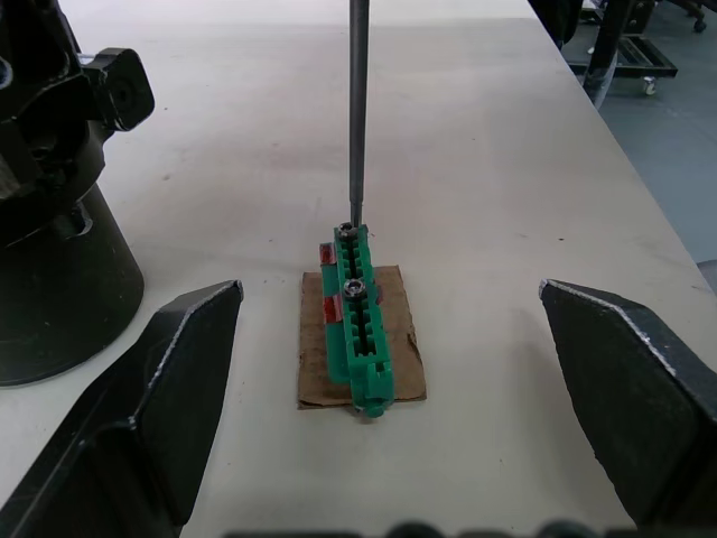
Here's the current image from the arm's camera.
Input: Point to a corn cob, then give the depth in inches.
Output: no corn cob visible
Input: Point to the small green block, then give the depth in inches.
Output: [360, 331], 3.7 in
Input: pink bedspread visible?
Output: no
